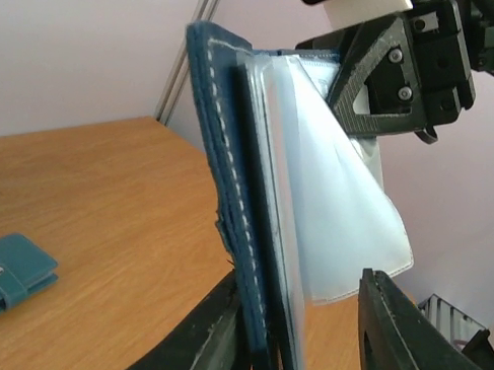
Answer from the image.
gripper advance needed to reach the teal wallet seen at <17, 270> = 9.3 inches
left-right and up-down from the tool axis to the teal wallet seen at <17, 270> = 11.9 inches left / 8.5 inches down
